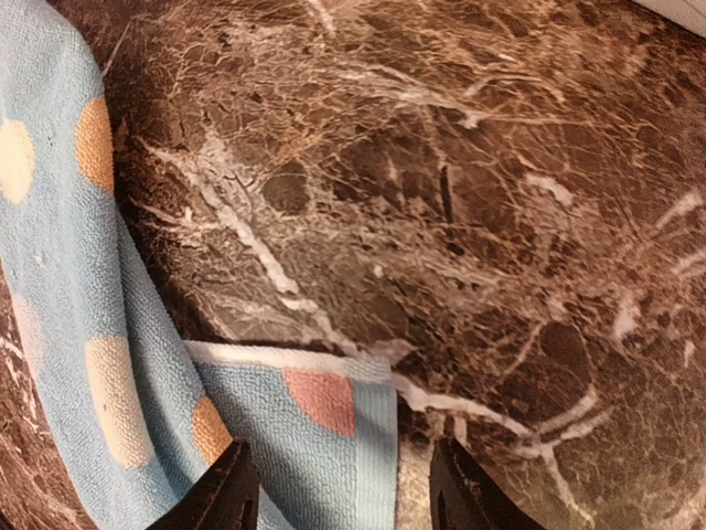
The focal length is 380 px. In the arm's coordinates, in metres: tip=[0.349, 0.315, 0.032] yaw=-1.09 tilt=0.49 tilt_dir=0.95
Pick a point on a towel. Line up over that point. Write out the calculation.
Towel: pixel (146, 405)
Where the gripper would land: (358, 429)
Gap right in the image ≈ -0.070 m
Gap up in the image ≈ 0.005 m
Image right, in the arm's axes = (cos(yaw), sin(yaw)) = (cos(-1.09), sin(-1.09)) = (0.462, -0.887)
Image up, in the arm's axes = (-sin(yaw), cos(yaw)) = (0.887, 0.462)
Move = gap right * image right + gap up * image up = -0.070 * (0.462, -0.887) + 0.005 * (0.887, 0.462) = (-0.028, 0.064) m
New position = tip + move = (0.349, 0.315) + (-0.028, 0.064) = (0.321, 0.379) m
Distance to move = sqrt((-0.028)^2 + 0.064^2) = 0.070 m
Lined up already (within 0.02 m)? 0.070 >= 0.02, so no
